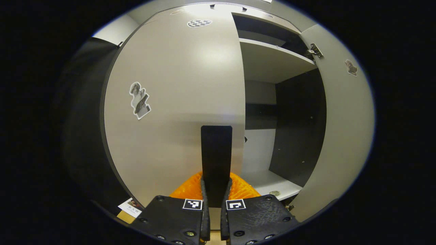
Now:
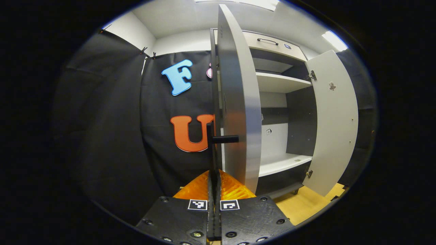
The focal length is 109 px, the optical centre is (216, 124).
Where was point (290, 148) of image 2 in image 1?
[273, 168]
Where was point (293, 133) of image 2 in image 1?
[280, 145]
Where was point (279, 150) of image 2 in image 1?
[258, 166]
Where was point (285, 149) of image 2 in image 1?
[268, 168]
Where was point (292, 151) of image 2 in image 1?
[276, 172]
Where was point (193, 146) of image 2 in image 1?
hidden
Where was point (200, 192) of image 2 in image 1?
on the gripper
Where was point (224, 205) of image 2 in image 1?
on the gripper
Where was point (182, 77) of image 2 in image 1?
hidden
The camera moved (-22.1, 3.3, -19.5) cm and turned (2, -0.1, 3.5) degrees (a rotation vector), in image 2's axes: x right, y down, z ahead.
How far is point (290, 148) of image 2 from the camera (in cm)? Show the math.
Same point in image 1: (273, 168)
Lens distortion: too large to triangulate
Estimated depth ≈ 62.1 cm
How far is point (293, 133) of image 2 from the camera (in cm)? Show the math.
Same point in image 1: (280, 145)
Lens distortion: too large to triangulate
Estimated depth ≈ 59.5 cm
